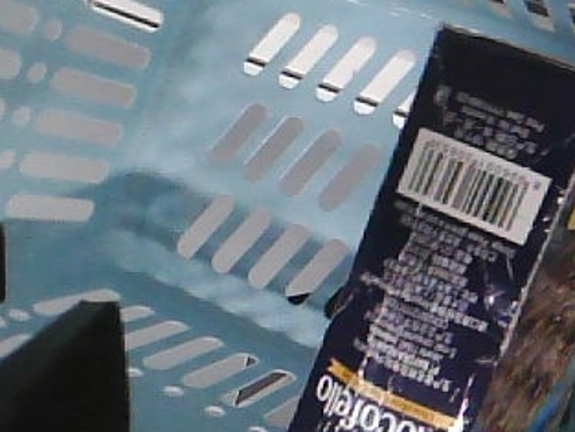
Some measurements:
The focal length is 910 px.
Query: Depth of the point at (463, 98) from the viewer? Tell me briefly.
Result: From where the picture was taken, the point at (463, 98) is about 19.2 centimeters away.
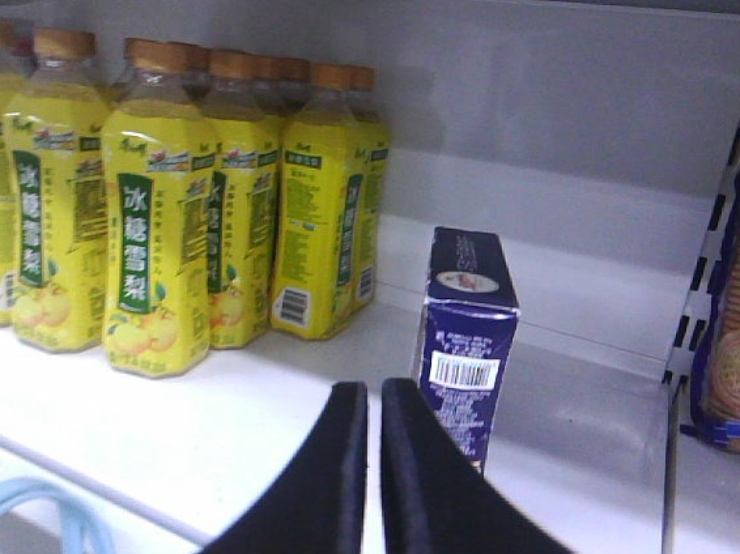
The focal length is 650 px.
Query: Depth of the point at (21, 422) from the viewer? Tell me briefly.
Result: From where the picture was taken, the point at (21, 422) is about 37.4 centimeters away.
